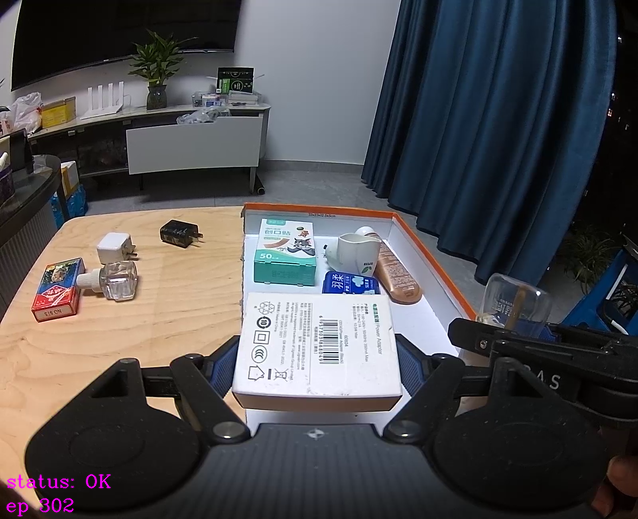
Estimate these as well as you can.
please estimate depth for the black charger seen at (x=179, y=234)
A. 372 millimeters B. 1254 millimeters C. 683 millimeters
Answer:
A
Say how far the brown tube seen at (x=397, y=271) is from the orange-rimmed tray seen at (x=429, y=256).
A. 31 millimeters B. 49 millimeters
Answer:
B
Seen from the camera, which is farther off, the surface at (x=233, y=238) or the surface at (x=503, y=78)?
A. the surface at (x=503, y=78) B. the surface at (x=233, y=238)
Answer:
A
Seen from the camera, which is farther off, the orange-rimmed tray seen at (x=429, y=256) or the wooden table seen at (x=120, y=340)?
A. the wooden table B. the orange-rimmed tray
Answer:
B
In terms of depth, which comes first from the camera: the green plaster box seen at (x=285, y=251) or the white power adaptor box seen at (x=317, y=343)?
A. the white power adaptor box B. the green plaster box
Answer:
A
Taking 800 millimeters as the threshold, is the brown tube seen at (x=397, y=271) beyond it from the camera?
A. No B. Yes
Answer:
A
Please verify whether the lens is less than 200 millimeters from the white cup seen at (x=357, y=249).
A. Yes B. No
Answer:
B
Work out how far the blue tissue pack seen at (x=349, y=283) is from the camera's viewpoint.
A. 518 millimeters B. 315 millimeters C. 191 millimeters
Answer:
B
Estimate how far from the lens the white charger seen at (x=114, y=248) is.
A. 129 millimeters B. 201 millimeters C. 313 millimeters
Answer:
C
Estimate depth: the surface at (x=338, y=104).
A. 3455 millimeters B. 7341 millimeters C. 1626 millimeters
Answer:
C
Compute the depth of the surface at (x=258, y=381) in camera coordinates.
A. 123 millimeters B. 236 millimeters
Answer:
A
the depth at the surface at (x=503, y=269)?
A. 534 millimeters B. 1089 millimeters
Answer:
B
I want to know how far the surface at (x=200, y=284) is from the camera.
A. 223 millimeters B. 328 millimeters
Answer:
B
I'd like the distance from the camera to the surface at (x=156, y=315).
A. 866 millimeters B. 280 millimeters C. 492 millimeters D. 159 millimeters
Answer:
B
